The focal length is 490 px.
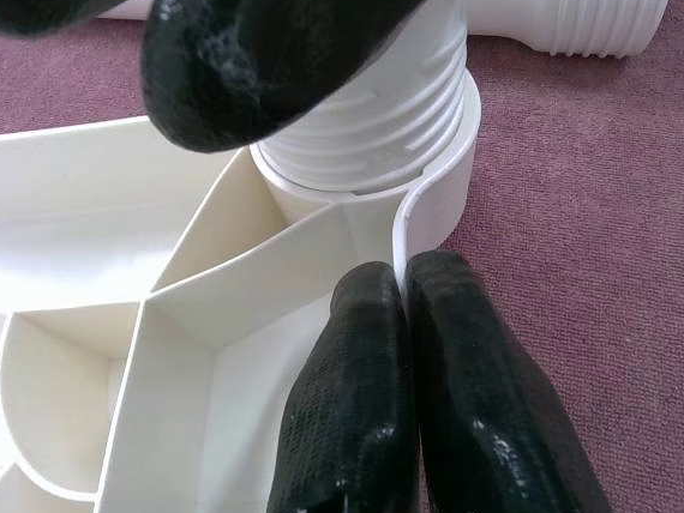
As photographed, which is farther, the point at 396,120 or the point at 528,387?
the point at 396,120

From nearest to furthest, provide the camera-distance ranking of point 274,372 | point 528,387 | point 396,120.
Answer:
point 528,387 < point 396,120 < point 274,372

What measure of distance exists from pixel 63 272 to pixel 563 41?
0.754ft

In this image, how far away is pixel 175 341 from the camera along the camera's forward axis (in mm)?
151

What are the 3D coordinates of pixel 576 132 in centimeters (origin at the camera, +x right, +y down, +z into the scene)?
(9.3, -4.9, 18.8)

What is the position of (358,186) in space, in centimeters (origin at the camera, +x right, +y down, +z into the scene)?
(0.4, -1.7, 12.0)

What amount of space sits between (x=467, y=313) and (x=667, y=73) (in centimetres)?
19.2

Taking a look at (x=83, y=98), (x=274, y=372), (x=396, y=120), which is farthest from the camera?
(x=83, y=98)

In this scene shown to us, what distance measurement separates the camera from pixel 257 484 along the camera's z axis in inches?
5.70

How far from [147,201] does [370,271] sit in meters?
0.158

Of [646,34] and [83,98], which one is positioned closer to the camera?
[646,34]

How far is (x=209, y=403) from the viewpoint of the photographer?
159 millimetres

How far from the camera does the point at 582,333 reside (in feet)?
0.489

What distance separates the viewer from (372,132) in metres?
0.104

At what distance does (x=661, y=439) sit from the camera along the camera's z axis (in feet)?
0.429

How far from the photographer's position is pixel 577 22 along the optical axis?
18.7 centimetres

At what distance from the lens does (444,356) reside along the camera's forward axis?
0.206ft

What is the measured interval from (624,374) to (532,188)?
0.237ft

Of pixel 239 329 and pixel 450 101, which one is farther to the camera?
pixel 239 329

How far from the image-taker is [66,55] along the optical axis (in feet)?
0.953

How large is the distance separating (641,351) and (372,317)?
11.5 centimetres

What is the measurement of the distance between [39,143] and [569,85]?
0.687ft

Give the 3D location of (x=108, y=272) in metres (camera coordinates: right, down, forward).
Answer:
(-0.096, 0.007, 0.204)
